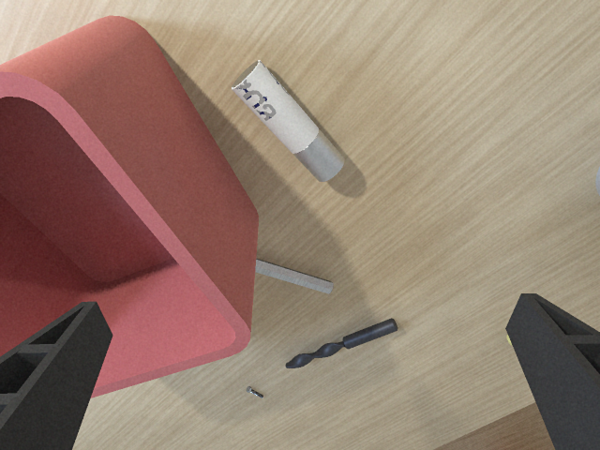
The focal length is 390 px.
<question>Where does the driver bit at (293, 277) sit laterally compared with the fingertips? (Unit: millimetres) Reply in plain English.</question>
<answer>The horizontal offset in the image from the tool tip to the driver bit at (293, 277) is 6 mm left.</answer>
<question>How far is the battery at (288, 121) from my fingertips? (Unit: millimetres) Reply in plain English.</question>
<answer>Distance from the claw tips to the battery at (288, 121) is estimated at 106 mm.</answer>
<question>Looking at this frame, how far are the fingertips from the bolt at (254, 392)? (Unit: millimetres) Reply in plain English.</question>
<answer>Right now, the bolt at (254, 392) is 276 mm from the gripper tips.</answer>
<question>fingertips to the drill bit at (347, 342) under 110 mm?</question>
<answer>Nope.</answer>
